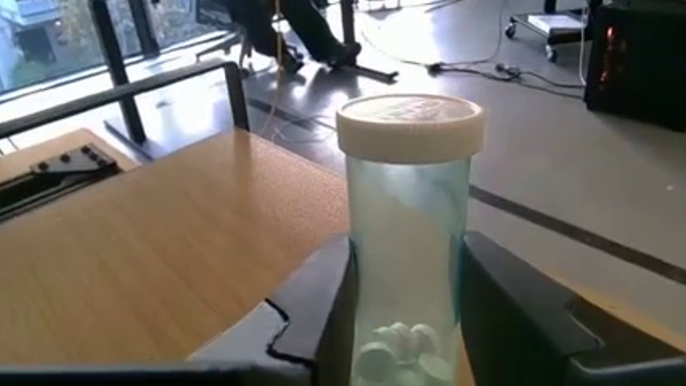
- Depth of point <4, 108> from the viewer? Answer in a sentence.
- It's about 3.04 m away.
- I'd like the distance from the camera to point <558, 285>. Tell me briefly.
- Estimated at 0.08 m.
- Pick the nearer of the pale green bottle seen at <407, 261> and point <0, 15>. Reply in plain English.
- The pale green bottle seen at <407, 261>, by the look of it.
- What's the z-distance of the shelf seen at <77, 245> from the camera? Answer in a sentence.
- The shelf seen at <77, 245> sits about 0.17 m away.
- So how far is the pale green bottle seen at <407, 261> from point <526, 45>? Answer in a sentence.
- I get 3.47 m.
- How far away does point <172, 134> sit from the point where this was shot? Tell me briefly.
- Estimated at 2.58 m.
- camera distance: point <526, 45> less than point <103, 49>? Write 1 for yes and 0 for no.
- 0
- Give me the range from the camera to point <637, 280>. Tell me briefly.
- Close to 1.50 m.
